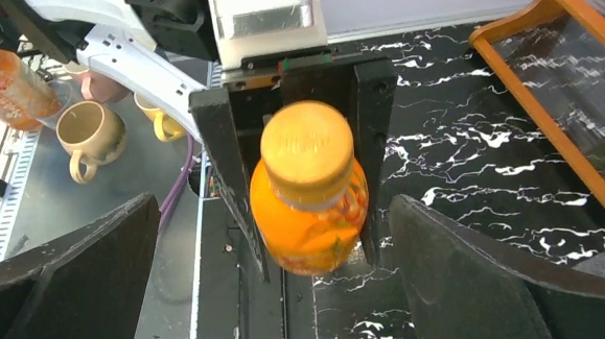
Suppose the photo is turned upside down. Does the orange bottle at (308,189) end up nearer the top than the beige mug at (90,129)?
Yes

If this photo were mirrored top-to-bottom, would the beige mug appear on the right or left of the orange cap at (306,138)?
Left

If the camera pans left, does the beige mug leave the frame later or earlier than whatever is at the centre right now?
Later

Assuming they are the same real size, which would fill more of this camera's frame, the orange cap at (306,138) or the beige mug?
The orange cap

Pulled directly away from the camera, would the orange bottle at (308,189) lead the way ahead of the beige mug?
No

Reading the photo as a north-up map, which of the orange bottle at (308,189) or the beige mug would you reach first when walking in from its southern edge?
The orange bottle

